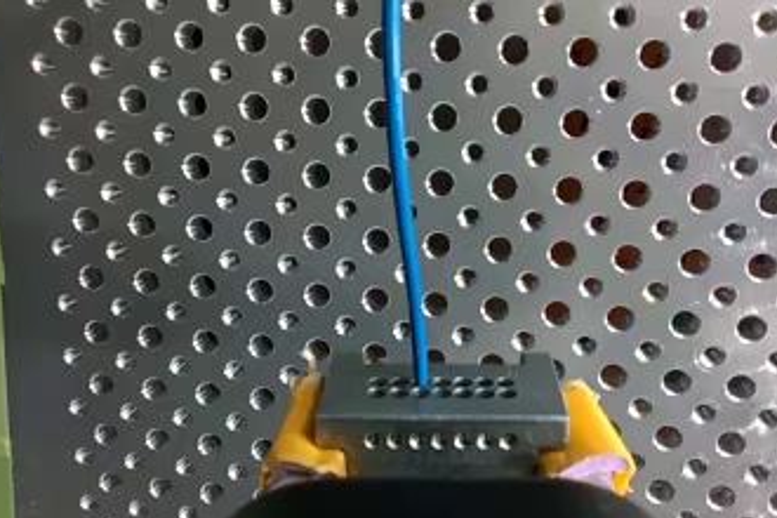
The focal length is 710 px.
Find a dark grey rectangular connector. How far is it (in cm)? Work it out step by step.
Location: (472, 427)
Edges: (319, 415), (566, 415)
Apparent size = 566 - 319 = 247 px
Physical size: about 4.0 cm
Depth = focal length * physical size / apparent size = 710 * 4.0 / 247 = 11.5 cm
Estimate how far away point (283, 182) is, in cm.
22.9
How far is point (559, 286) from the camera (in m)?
0.228
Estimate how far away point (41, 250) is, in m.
0.247
